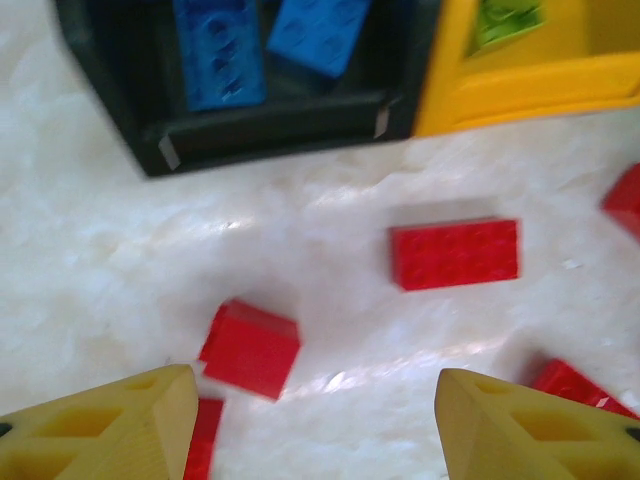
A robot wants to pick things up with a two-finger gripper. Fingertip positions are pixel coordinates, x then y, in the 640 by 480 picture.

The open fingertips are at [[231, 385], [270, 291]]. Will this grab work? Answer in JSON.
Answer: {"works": true}

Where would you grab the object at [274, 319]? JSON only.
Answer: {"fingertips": [[193, 313], [312, 346]]}

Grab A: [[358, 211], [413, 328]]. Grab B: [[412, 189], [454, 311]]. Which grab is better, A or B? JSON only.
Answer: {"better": "B", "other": "slips"}

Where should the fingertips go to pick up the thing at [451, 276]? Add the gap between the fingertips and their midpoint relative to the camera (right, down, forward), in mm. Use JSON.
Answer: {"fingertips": [[445, 200], [450, 299]], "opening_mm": 54, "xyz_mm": [73, 4, 212]}

